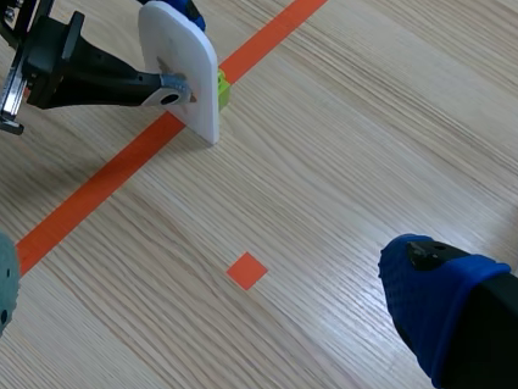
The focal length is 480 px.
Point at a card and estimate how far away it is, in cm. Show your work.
Location: (184, 61)
Endpoints: (150, 3), (219, 132)
Apparent size = √((219 − 150)² + (132 − 3)²) = 146 px
Physical size ≈ 9.3 cm
Distance from the camera = focal length × physical size / apparent size = 480 × 9.3 / 146 = 30.6 cm
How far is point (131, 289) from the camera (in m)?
0.31
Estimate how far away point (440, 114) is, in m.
0.36
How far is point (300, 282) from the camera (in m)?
0.31
